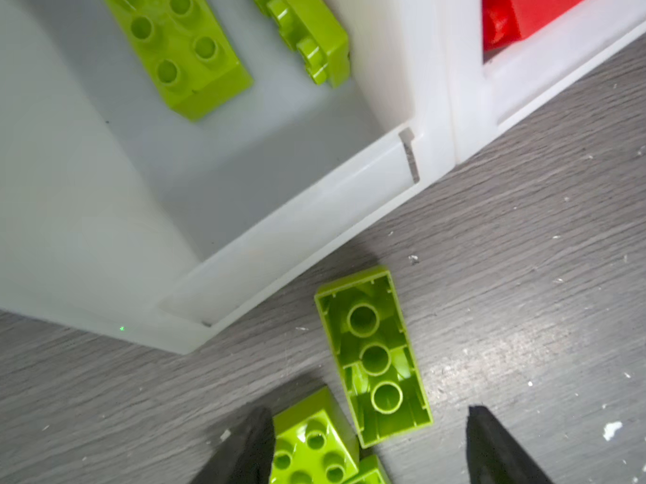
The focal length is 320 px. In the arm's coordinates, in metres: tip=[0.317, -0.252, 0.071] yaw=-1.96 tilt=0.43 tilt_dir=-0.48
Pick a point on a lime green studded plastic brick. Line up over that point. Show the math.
Lime green studded plastic brick: pixel (359, 310)
Going straight down, the gripper lands at: (359, 373)
Gap right in the picture ≈ 0.001 m
Gap up in the picture ≈ 0.024 m
Picture right, in the arm's axes = (cos(yaw), sin(yaw)) = (cos(-1.96), sin(-1.96)) = (-0.379, -0.925)
Picture up, in the arm's axes = (-sin(yaw), cos(yaw)) = (0.925, -0.379)
Move = gap right × picture right + gap up × picture up = 0.001 × (-0.379, -0.925) + 0.024 × (0.925, -0.379) = (0.022, -0.010) m
New position = tip + move = (0.317, -0.252) + (0.022, -0.010) = (0.339, -0.262) m
Distance to move = √(0.022² + (-0.010)²) = 0.024 m
Lined up before moving (within 0.02 m)? 0.024 ≥ 0.02, so no
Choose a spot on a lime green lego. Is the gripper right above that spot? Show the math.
Lime green lego: pixel (157, 4)
Going straight down, the gripper lands at: (359, 373)
Gap right in the picture ≈ -0.074 m
Gap up in the picture ≈ 0.132 m
Picture right, in the arm's axes = (cos(yaw), sin(yaw)) = (cos(-1.96), sin(-1.96)) = (-0.379, -0.925)
Picture up, in the arm's axes = (-sin(yaw), cos(yaw)) = (0.925, -0.379)
Move = gap right × picture right + gap up × picture up = -0.074 × (-0.379, -0.925) + 0.132 × (0.925, -0.379) = (0.150, 0.018) m
New position = tip + move = (0.317, -0.252) + (0.150, 0.018) = (0.467, -0.234) m
Distance to move = √(0.150² + 0.018²) = 0.151 m
Lined up (within 0.02 m)? 0.151 ≥ 0.02, so no
